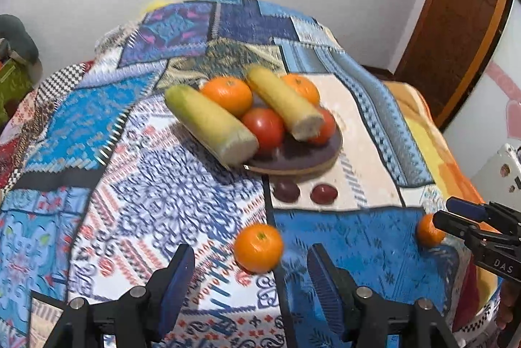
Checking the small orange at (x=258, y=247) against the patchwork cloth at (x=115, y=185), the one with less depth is the small orange.
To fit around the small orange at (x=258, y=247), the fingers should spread 0.033 m.
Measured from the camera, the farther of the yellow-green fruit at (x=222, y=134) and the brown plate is the brown plate.
